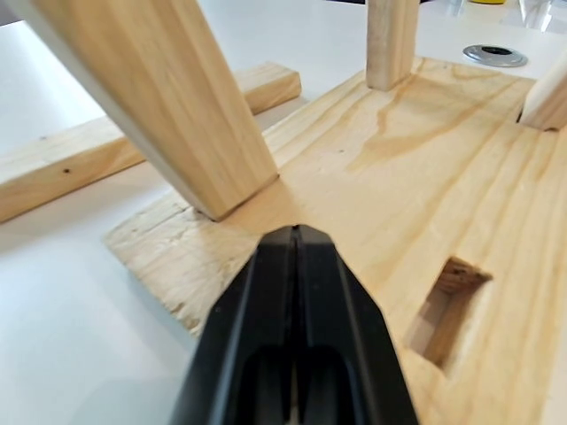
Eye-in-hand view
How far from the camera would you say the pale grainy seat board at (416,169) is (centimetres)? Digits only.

12.6

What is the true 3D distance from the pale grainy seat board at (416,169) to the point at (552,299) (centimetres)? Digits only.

6.9

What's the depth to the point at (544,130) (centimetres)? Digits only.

14.0

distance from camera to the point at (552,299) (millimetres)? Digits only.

87

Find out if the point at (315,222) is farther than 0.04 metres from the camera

yes

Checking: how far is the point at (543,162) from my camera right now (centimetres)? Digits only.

12.5

